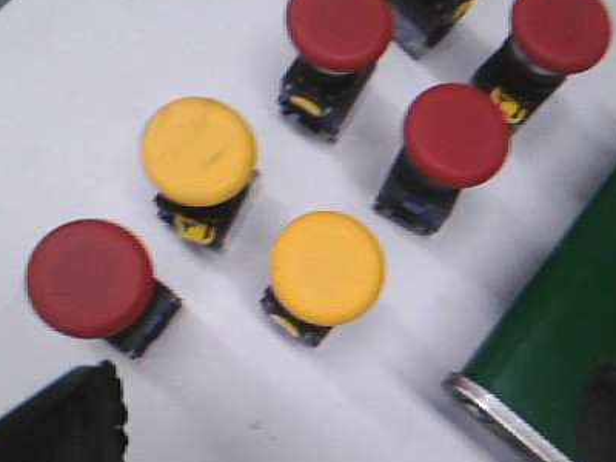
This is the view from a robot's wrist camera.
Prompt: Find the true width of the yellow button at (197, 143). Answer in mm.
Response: 36

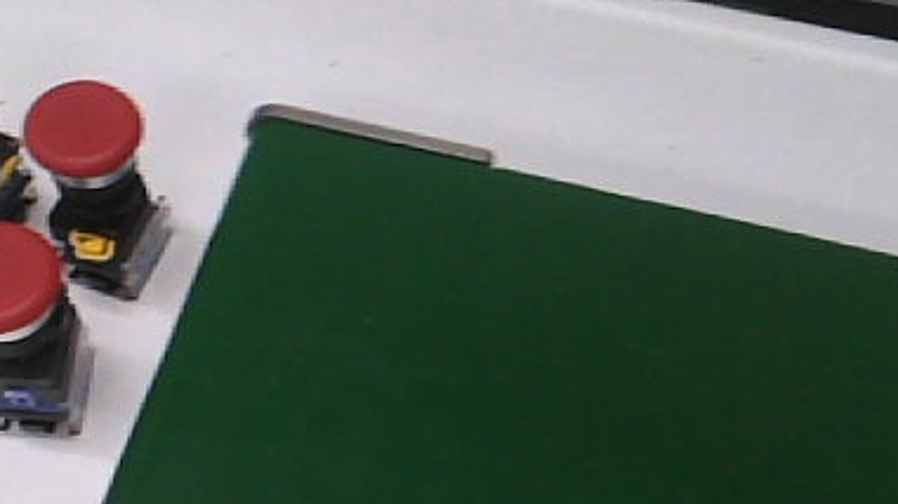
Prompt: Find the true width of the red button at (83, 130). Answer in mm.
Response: 37

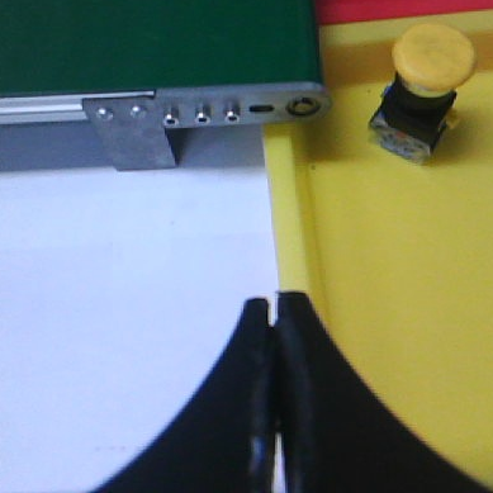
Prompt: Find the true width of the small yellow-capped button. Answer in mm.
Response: 35

